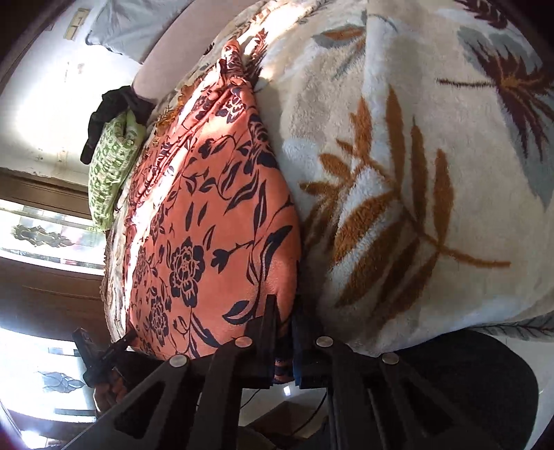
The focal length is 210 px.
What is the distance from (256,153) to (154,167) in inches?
12.53

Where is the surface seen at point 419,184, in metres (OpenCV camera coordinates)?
(0.068, -0.029, 0.086)

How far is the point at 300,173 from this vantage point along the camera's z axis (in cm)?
13.6

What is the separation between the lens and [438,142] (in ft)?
0.256

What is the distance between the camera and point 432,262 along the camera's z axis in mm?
82

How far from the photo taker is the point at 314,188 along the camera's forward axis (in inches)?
5.03

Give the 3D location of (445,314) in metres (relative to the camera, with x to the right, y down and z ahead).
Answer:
(0.079, 0.034, 0.076)

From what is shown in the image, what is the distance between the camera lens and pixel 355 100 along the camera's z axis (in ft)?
0.371

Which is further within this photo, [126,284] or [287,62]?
[126,284]

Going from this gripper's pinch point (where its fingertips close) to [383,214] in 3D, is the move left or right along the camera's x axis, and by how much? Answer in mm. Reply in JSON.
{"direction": "right", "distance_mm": 44}

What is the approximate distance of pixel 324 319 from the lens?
4.31 inches

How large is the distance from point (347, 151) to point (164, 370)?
0.139 metres

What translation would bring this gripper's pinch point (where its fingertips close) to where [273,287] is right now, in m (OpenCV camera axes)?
(-0.006, -0.012, -0.008)

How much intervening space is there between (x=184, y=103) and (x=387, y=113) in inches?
18.51

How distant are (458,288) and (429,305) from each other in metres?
0.017

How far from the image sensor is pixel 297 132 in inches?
5.52

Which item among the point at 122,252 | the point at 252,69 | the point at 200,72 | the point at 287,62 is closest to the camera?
the point at 287,62

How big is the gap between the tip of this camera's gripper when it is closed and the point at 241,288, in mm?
34

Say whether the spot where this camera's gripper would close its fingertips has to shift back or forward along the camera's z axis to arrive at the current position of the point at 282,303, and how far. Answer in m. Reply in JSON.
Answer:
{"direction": "back", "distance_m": 0.020}

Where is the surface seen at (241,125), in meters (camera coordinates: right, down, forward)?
(-0.040, -0.119, 0.187)

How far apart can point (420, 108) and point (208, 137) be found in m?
0.229

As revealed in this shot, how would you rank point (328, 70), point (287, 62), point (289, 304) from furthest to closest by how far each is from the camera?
point (287, 62)
point (328, 70)
point (289, 304)

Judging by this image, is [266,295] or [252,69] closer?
[266,295]

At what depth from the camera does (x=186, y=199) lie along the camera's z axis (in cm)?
23.1

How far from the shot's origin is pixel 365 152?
0.088 metres

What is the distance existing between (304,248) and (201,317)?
4.60 inches

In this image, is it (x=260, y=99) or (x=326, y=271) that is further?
(x=260, y=99)
